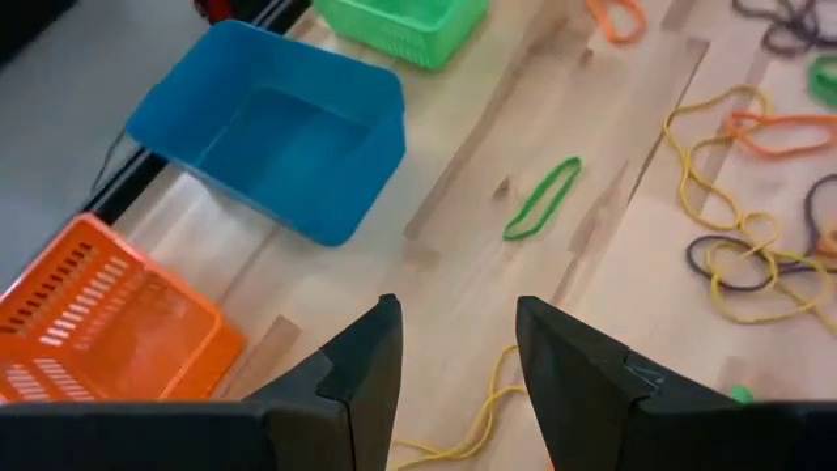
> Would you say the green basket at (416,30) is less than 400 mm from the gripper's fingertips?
yes
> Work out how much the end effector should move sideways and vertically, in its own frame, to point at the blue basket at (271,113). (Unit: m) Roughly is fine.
0.15 m left, 0.03 m up
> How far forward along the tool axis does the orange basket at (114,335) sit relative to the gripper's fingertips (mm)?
177 mm
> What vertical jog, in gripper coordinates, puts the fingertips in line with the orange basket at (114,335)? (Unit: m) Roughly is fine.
0.12 m down
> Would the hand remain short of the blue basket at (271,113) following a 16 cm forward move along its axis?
yes
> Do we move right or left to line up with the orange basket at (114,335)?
left
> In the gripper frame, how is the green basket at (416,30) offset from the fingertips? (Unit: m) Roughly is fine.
0.02 m left, 0.10 m up, 0.26 m forward
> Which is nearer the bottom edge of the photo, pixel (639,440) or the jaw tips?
pixel (639,440)
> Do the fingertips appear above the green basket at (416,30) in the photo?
no
